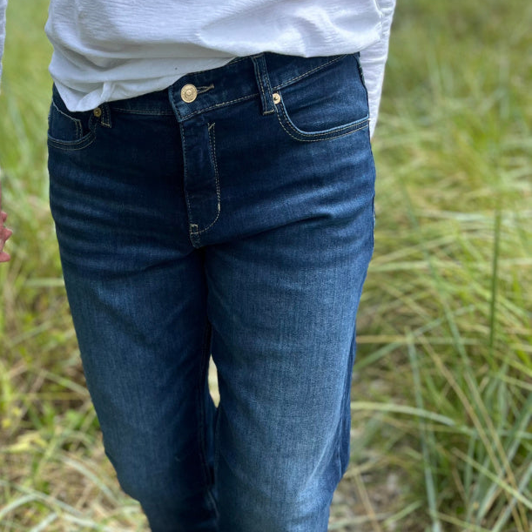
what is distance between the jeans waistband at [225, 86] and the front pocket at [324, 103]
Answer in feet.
0.4 ft
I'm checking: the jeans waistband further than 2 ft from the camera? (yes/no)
yes
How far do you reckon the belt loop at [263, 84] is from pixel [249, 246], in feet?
0.6 ft
